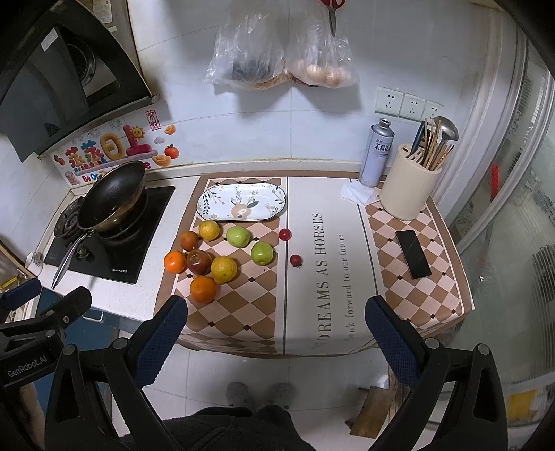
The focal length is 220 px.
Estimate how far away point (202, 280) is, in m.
0.47
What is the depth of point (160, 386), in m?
0.93
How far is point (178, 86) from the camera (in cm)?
49.2
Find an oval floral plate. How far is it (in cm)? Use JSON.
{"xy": [238, 202], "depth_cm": 66.8}
